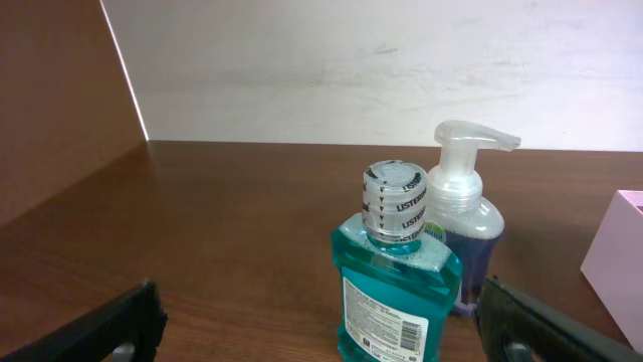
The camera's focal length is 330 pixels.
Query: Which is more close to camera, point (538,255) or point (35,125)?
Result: In the depth comparison of point (538,255) and point (35,125), the closer one is point (538,255).
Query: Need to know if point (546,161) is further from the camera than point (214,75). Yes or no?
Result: no
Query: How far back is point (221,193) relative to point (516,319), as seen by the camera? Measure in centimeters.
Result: The extra depth of point (221,193) over point (516,319) is 42.3 cm.
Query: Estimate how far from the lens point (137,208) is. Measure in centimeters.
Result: The z-distance from the camera to point (137,208) is 47.5 cm.
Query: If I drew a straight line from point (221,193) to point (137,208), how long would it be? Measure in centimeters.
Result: The distance separating point (221,193) and point (137,208) is roughly 12.2 cm.
